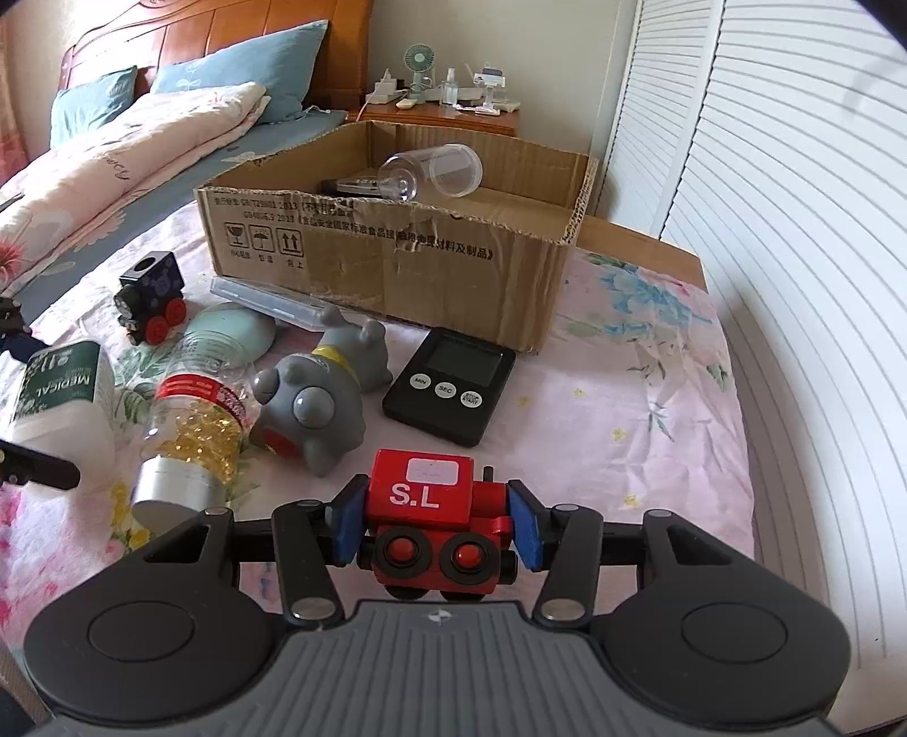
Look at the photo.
**Question:** If the gripper traveled in a straight line from the camera to each object, which trip would be longer, the wooden nightstand at [429, 113] or the black timer at [448, 390]?
**Answer:** the wooden nightstand

**Question:** Turn the image a quarter turn counterclockwise. Which of the wooden nightstand at [429, 113] or the red toy train at [439, 528] would then be further right?
**Answer:** the red toy train

**Question:** With pixel rows counted downward from the top edge, which has the smaller row number, the black timer at [448, 390] or the red toy train at [439, 528]?
**Answer:** the black timer

**Question:** If a vertical line is drawn on the image halfway between the black timer at [448, 390] and the grey toy animal at [310, 397], is the grey toy animal at [310, 397] to its left or right?
**Answer:** left

**Question:** In a horizontally flipped, selfie-style version of this photo, is the grey toy animal at [310, 397] on the right or left?
**Answer:** right

